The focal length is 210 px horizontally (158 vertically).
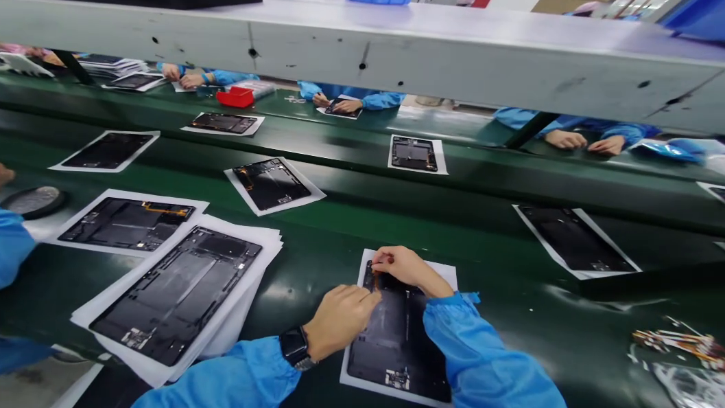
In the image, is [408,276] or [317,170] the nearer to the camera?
[408,276]

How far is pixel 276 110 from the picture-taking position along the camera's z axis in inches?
33.92

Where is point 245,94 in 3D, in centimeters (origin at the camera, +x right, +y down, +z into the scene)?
(-50.3, -63.0, 81.5)

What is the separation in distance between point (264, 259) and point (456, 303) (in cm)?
32.5

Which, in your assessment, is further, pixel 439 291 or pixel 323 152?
pixel 323 152

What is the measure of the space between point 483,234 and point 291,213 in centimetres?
48.8

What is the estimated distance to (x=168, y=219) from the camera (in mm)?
431

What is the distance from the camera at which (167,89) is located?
2.741ft

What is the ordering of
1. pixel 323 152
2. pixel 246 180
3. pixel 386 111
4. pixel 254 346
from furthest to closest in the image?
pixel 386 111
pixel 323 152
pixel 246 180
pixel 254 346

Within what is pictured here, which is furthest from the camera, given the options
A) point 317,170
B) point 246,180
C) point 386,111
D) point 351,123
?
point 386,111

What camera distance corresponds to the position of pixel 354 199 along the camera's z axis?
59.4 centimetres

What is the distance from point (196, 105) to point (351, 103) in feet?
2.231

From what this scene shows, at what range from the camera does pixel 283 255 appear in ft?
1.483

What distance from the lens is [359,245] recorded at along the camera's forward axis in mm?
495

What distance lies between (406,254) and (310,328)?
0.729 ft

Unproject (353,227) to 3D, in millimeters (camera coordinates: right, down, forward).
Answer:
(-26, 75, 523)

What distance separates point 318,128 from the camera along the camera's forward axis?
81.7 cm

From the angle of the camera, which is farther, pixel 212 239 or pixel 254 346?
pixel 212 239

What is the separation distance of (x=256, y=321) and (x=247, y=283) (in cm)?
10.3

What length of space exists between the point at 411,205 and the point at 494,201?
0.874 ft

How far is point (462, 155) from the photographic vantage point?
2.810ft

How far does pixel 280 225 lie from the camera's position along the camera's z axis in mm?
494

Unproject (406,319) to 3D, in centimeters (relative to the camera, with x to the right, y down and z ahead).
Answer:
(7.5, 27.8, 42.0)
